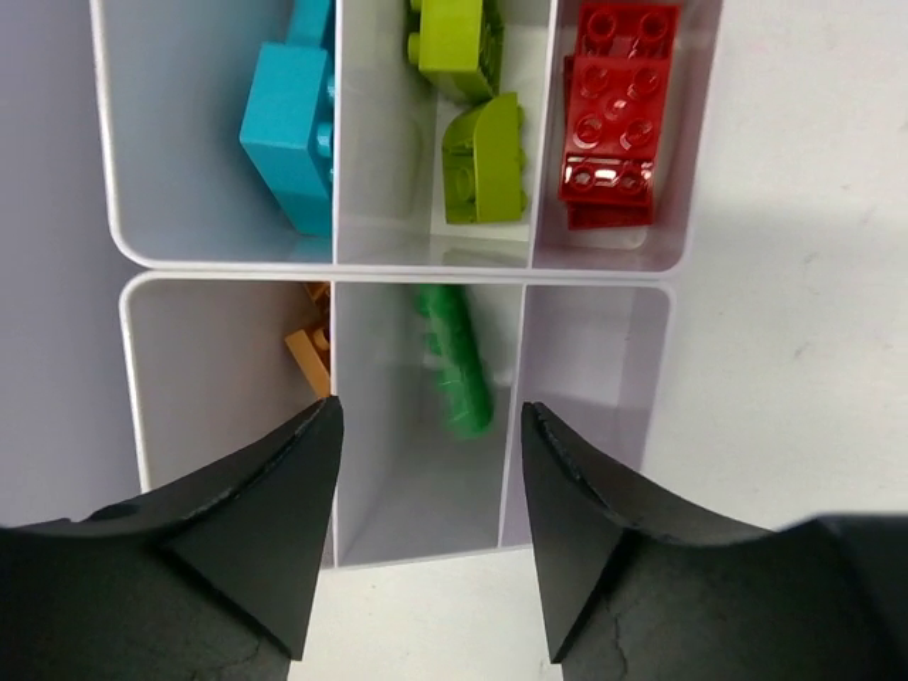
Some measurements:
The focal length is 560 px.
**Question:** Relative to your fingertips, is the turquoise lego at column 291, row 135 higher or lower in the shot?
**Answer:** higher

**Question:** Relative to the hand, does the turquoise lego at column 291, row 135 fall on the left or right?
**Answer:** left

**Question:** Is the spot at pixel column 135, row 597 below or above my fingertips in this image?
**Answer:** below

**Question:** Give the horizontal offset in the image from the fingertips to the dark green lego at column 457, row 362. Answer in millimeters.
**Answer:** right 7

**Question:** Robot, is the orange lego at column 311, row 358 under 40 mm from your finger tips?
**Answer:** no

